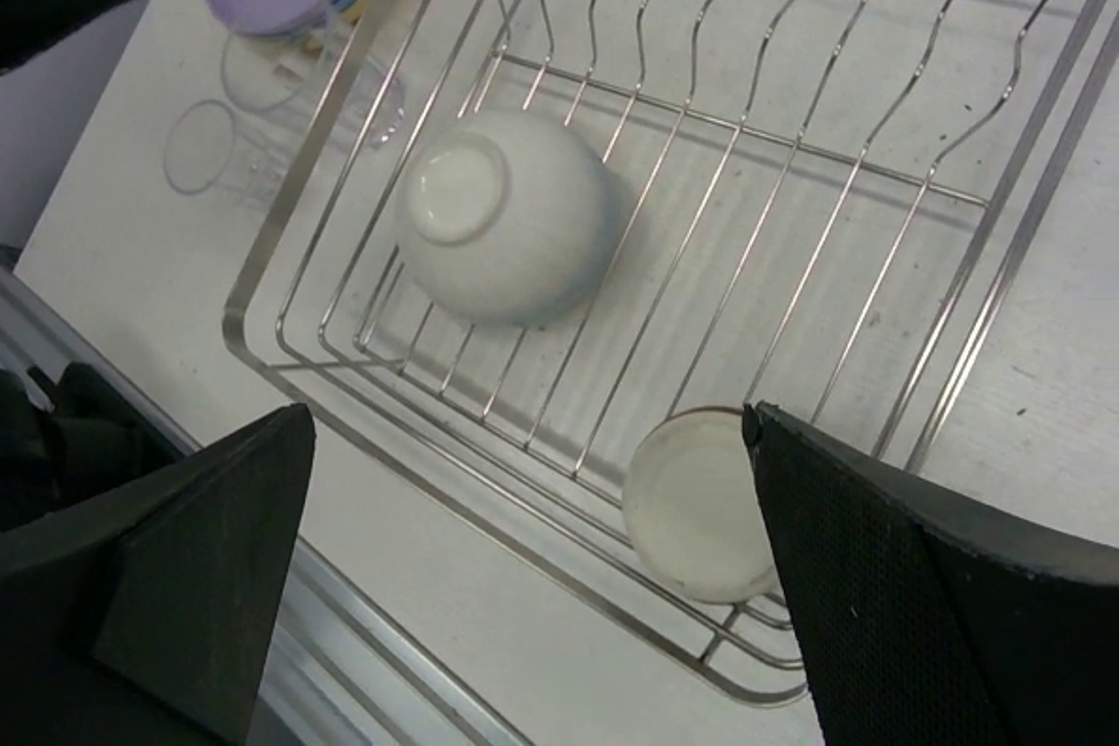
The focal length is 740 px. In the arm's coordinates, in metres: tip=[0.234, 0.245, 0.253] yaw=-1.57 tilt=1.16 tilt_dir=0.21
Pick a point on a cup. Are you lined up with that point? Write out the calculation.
Cup: pixel (705, 505)
Spot straight below the gripper: (684, 433)
Gap right in the image ≈ 0.006 m
Gap up in the image ≈ -0.025 m
Image right, in the arm's axes = (cos(yaw), sin(yaw)) = (cos(-1.57), sin(-1.57)) = (0.001, -1.000)
Image up, in the arm's axes = (-sin(yaw), cos(yaw)) = (1.000, 0.001)
Move = gap right × image right + gap up × image up = 0.006 × (0.001, -1.000) + (-0.025) × (1.000, 0.001) = (-0.025, -0.006) m
Goal = tip + move = (0.234, 0.245) + (-0.025, -0.006) = (0.209, 0.239) m
Distance to move = √((-0.025)² + (-0.006)²) = 0.026 m
Lined up (within 0.02 m)? 0.026 ≥ 0.02, so no
